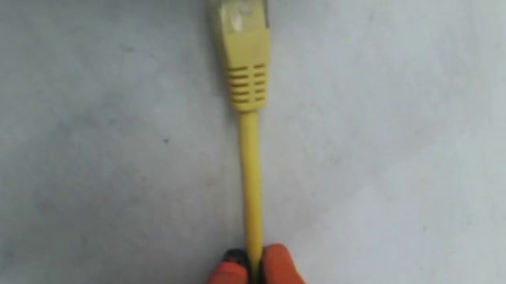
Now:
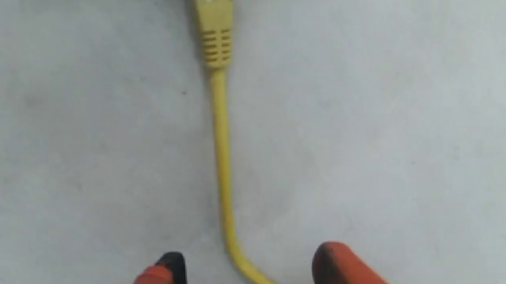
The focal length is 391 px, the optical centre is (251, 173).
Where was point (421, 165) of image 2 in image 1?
[437, 231]
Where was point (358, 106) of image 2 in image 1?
[380, 164]
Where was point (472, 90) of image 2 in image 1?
[500, 151]
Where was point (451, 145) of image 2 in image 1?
[470, 210]
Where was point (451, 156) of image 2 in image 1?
[469, 222]
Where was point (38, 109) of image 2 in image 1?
out of view
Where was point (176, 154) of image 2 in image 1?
[157, 213]
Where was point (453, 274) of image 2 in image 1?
out of view
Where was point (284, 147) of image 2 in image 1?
[291, 207]
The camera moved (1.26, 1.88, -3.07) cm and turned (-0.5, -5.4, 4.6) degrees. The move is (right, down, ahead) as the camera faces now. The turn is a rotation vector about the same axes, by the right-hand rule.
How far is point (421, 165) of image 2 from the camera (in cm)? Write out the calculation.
Same point in image 1: (437, 231)
Lens distortion: small
Corrected for the turn = (437, 231) rotated by (0.5, 5.4, -4.6) degrees = (488, 213)
Disparity in x = 488 − 421 = 67 px
Pixels from centre = 488 − 251 = 237 px
Depth = (focal length × move right − pixels from centre × move ahead) ÷ disparity = (391 × 1.26 − 237 × (-3.07)) ÷ 67 = (492.66 − (-727.59)) ÷ 67 = 1220.25 ÷ 67 = 18.2 cm
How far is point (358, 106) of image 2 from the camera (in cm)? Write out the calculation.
Same point in image 1: (380, 164)
Lens distortion: small
Corrected for the turn = (380, 164) rotated by (0.5, 5.4, -4.6) degrees = (421, 148)
Disparity in x = 421 − 358 = 63 px
Pixels from centre = 421 − 251 = 170 px
Depth = (focal length × move right − pixels from centre × move ahead) ÷ disparity = (391 × 1.26 − 170 × (-3.07)) ÷ 63 = (492.66 − (-521.9)) ÷ 63 = 1014.56 ÷ 63 = 16.1 cm
